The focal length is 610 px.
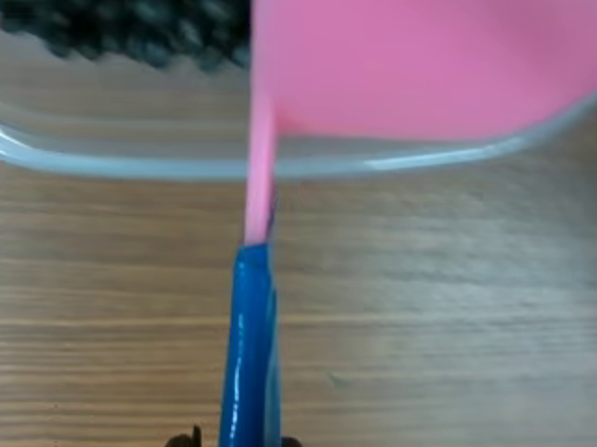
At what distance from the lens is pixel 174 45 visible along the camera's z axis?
0.155 m

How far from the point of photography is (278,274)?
0.241 meters

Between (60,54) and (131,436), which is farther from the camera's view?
(131,436)

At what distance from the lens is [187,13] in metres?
0.152

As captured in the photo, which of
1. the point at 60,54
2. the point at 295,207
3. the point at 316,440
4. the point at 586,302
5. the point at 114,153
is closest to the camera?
the point at 60,54

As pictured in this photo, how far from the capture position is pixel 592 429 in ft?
1.045

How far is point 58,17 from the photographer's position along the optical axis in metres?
0.141

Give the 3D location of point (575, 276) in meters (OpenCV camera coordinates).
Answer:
(0.115, 0.022, 0.263)

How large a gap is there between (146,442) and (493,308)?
0.170m

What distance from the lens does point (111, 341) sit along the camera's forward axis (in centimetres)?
24.6

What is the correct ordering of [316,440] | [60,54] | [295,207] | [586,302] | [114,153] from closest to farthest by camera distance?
1. [60,54]
2. [114,153]
3. [295,207]
4. [586,302]
5. [316,440]

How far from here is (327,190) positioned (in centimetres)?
22.5

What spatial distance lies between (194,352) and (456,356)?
0.117 meters

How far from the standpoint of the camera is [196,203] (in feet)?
0.721

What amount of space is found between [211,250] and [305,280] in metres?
0.040

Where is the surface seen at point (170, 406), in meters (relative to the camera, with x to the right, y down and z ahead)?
(-0.059, 0.085, 0.271)

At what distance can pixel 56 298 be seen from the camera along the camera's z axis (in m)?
0.232

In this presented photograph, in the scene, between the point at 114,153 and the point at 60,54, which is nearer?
the point at 60,54

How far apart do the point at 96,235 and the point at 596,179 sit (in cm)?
18.9

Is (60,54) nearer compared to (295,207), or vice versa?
(60,54)

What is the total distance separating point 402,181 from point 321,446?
14.7 centimetres

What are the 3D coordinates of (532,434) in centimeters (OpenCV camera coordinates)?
(11.8, 10.8, 31.4)

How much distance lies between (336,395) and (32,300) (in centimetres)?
14.2
